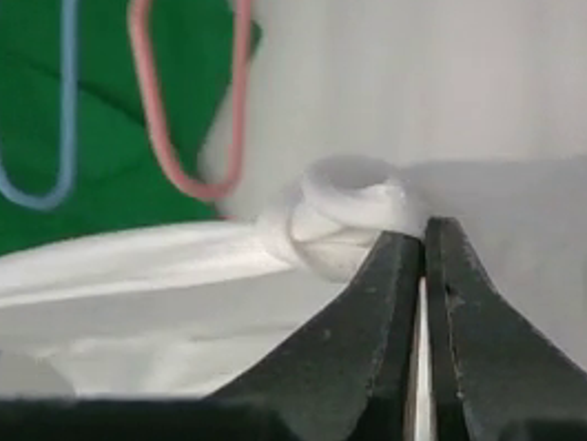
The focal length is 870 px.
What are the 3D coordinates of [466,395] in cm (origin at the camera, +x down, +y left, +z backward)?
(1.5, -1.5, -7.7)

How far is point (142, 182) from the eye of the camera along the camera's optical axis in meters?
0.783

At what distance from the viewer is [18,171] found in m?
0.744

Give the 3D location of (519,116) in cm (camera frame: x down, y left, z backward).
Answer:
(-7.4, -16.1, -60.4)

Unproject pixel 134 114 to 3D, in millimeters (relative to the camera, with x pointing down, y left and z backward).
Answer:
(-97, 141, -812)

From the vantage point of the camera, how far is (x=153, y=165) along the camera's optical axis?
0.783m

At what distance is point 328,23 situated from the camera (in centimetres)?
75.2

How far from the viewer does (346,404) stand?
7.7 centimetres

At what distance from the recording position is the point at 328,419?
0.072 metres

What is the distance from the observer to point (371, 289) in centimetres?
11.0

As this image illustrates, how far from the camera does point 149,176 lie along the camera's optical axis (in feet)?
2.567

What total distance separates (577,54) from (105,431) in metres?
0.601

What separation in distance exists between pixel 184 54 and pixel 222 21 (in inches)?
1.79

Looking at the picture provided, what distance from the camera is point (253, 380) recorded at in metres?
0.086

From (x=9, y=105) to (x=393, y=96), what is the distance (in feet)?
1.050
